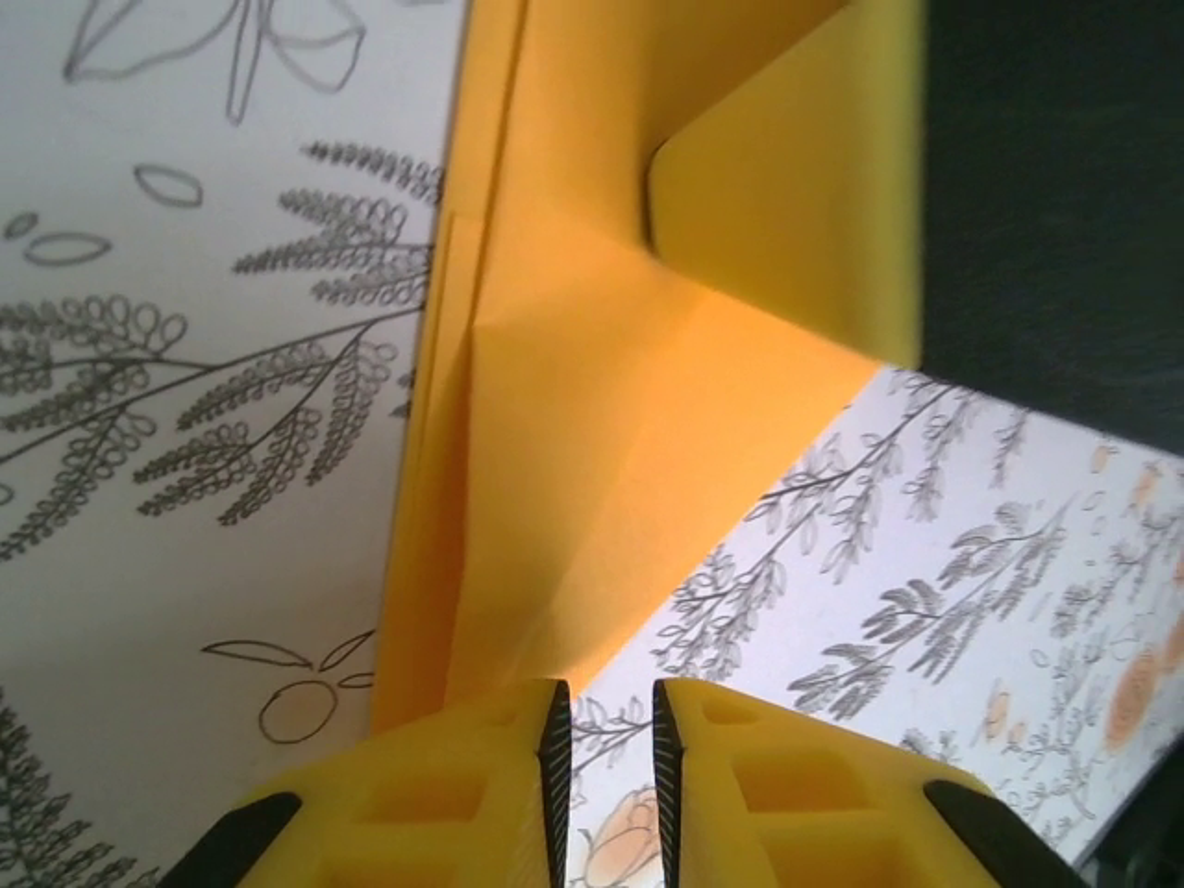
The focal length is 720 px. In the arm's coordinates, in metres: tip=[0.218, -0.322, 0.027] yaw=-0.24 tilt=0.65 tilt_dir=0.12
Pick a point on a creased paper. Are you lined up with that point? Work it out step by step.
Creased paper: at (592, 444)
Where the gripper would land if it went straight down: (560, 667)
Gap right in the picture ~ 0.005 m
Gap up in the picture ~ 0.032 m
Picture right, in the arm's axes = (cos(yaw), sin(yaw)) = (cos(-0.24), sin(-0.24)) = (0.971, -0.238)
Picture up, in the arm's axes = (-sin(yaw), cos(yaw)) = (0.238, 0.971)
Move = gap right * picture right + gap up * picture up = 0.005 * (0.971, -0.238) + 0.032 * (0.238, 0.971) = (0.012, 0.030) m
Target = tip + move = (0.218, -0.322) + (0.012, 0.030) = (0.230, -0.292) m
Length of the move = sqrt(0.012**2 + 0.030**2) = 0.032 m
Lined up (within 0.02 m)? 0.032 >= 0.02, so no
